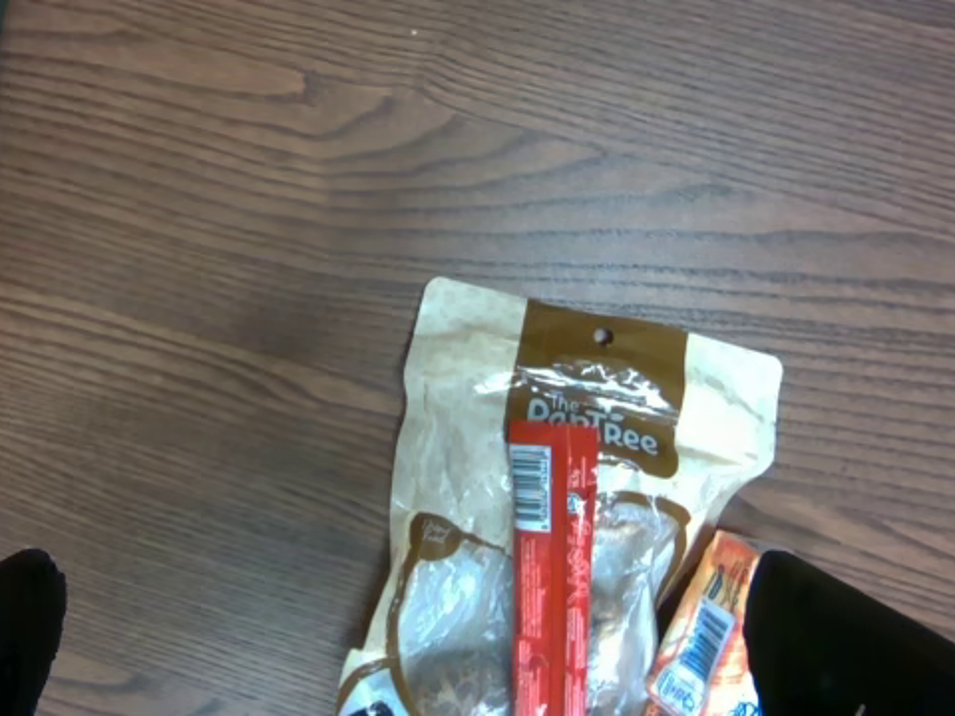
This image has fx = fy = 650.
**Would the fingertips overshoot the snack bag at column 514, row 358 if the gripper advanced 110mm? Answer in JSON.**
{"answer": false}

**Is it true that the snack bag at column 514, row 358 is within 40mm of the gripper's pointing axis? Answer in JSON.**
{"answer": false}

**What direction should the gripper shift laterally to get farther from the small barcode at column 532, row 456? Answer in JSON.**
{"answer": "left"}

